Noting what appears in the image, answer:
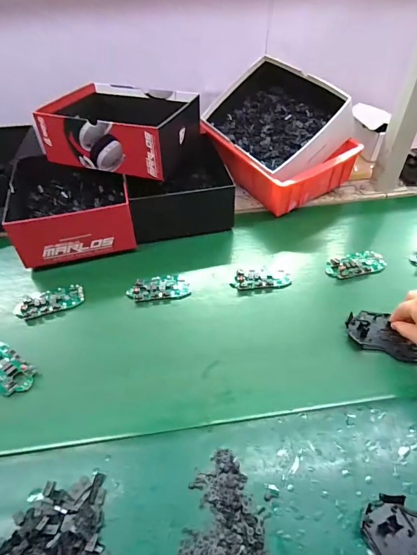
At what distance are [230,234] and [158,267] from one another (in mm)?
155

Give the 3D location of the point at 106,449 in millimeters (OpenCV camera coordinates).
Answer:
(-114, 193, 393)

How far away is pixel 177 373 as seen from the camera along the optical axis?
461 mm

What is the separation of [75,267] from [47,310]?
0.307ft

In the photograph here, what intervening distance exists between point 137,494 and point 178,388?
0.123m

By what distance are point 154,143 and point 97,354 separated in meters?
0.334

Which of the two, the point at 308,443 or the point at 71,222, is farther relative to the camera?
the point at 71,222

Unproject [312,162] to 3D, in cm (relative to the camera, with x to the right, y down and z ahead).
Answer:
(19.2, -21.1, 64.5)

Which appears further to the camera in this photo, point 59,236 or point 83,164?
point 83,164

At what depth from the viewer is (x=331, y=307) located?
0.530 m

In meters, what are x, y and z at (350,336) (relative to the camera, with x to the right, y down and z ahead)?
(0.197, 0.082, 0.486)

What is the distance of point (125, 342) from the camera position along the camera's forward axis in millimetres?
498

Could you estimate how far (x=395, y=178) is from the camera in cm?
69.7

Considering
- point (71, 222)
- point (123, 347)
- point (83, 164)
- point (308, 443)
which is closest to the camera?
point (308, 443)

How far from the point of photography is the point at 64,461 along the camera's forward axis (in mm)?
386

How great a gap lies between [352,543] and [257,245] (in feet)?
1.438

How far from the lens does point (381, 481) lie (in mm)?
362

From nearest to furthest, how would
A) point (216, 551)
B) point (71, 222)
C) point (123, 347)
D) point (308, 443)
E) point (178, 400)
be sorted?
point (216, 551) → point (308, 443) → point (178, 400) → point (123, 347) → point (71, 222)

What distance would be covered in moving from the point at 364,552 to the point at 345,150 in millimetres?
619

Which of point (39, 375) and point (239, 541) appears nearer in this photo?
point (239, 541)

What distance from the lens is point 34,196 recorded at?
0.673 meters

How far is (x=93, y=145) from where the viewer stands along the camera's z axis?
603 mm

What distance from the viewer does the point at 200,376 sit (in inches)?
17.92
